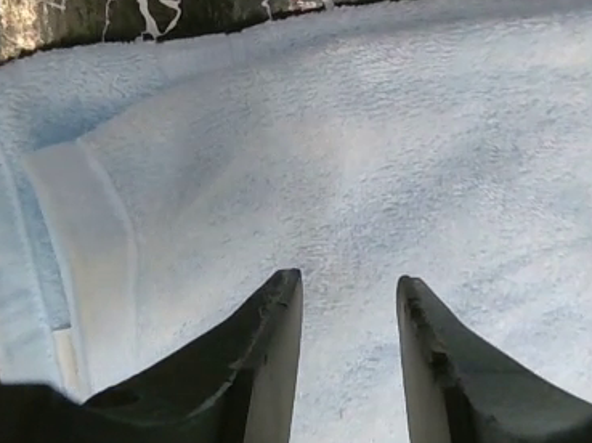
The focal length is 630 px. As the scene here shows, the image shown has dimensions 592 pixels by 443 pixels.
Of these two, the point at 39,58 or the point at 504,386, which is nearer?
the point at 504,386

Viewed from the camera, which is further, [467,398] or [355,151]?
[355,151]

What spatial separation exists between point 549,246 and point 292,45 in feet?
0.385

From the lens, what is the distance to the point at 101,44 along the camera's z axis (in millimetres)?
174

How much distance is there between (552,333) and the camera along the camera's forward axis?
23.8 cm

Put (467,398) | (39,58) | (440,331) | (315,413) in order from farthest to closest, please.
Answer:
1. (315,413)
2. (39,58)
3. (440,331)
4. (467,398)

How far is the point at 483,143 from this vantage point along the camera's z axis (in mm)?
195

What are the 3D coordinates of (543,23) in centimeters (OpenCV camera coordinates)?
(7.3, -5.9, 17.8)

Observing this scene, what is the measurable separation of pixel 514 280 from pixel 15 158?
16.8 centimetres

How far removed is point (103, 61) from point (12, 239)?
0.059 meters

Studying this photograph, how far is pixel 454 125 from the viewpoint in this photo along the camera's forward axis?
19.0 centimetres

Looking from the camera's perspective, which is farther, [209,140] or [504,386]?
[209,140]

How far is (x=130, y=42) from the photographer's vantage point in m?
0.182

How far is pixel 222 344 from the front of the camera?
100mm

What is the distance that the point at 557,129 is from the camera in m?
0.198

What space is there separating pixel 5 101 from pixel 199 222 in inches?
2.38

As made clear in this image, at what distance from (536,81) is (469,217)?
48 millimetres

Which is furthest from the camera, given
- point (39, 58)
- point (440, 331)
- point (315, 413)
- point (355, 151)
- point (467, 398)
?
point (315, 413)

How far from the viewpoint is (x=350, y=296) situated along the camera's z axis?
0.214 m

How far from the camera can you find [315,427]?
0.790 feet

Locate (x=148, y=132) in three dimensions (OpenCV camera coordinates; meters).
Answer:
(-0.041, -0.025, 0.180)

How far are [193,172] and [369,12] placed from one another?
0.231 ft

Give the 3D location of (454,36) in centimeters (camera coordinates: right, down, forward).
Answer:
(4.6, -5.4, 17.7)
